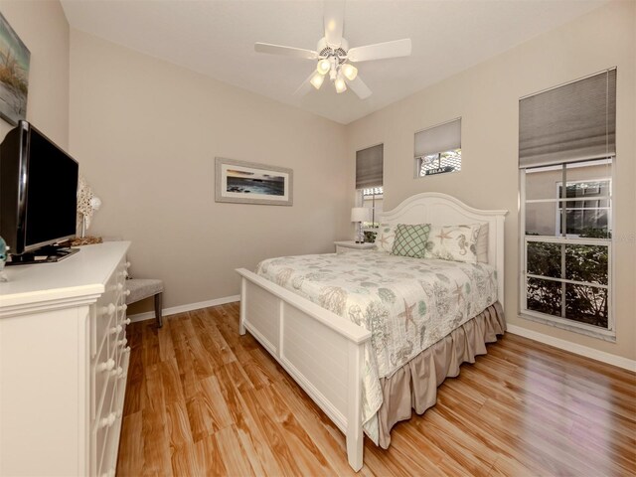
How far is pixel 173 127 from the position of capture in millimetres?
2959

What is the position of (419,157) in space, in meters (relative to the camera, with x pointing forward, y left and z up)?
(3.48, -1.39, 1.11)

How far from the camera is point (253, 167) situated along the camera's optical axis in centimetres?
354

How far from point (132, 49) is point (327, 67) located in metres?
2.26

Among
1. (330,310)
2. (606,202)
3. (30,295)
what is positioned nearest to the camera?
(30,295)

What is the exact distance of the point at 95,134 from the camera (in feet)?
8.35

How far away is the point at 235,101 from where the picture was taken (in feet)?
11.1

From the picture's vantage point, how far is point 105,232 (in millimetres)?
2609

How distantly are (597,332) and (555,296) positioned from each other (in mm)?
389

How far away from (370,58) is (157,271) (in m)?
3.04

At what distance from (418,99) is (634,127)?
2.08 metres

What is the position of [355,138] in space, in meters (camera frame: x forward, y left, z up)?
(4.46, -0.65, 1.75)

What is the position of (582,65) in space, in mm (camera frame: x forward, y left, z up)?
(2189, -2274, 1489)

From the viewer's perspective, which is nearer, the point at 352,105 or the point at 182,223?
the point at 182,223

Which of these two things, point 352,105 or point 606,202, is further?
point 352,105

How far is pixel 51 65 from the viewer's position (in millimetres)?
1968

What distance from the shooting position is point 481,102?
2832 mm

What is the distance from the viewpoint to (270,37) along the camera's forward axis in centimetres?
246

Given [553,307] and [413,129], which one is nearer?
[553,307]

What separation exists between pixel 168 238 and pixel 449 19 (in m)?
3.56

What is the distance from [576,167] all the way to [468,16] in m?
1.65

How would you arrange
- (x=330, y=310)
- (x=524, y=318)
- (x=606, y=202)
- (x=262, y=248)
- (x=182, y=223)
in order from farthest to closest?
(x=262, y=248) > (x=182, y=223) > (x=524, y=318) > (x=606, y=202) > (x=330, y=310)

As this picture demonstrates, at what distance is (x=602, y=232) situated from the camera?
2170mm
